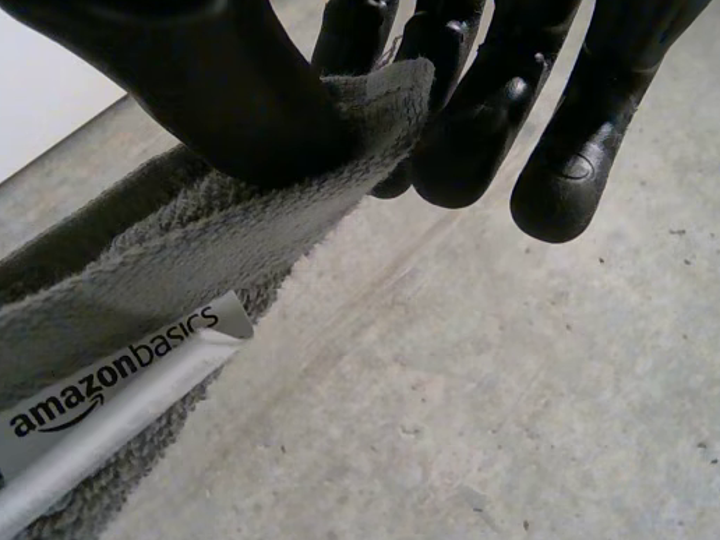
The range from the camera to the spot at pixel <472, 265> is 842 mm.
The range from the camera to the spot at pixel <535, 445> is 756 mm.
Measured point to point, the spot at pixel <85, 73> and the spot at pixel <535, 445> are 892 mm apart.
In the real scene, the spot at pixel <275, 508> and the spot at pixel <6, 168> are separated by 695 mm, point to point.
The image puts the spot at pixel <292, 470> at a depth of 766 mm.
